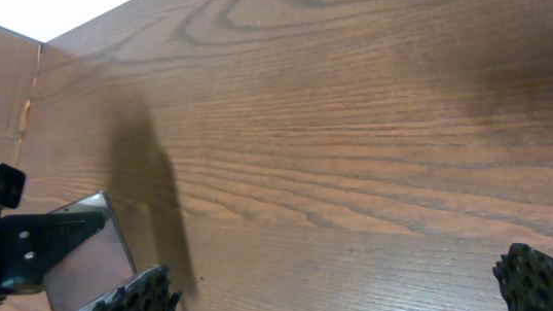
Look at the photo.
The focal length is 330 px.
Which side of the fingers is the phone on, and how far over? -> 0.225 m left
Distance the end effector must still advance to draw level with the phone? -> 0.177 m
